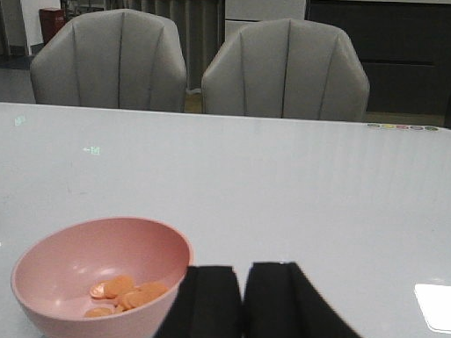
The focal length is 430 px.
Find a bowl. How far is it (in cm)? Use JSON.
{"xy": [87, 254], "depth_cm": 38.8}
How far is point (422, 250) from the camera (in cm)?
46.8
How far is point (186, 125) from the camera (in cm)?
84.6
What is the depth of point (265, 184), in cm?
60.7
